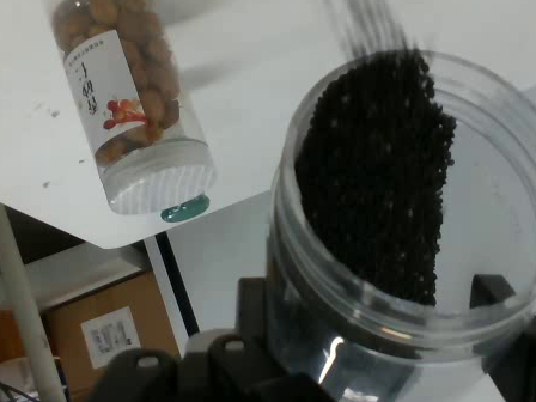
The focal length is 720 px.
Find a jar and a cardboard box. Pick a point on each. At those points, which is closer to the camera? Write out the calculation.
Jar: pixel (145, 136), depth ≈ 39.2 cm
Cardboard box: pixel (121, 318), depth ≈ 146.5 cm
Depths: 39.2 < 146.5
Closer: jar
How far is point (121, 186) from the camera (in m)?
0.392
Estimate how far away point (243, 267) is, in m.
1.107
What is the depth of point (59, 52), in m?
0.435
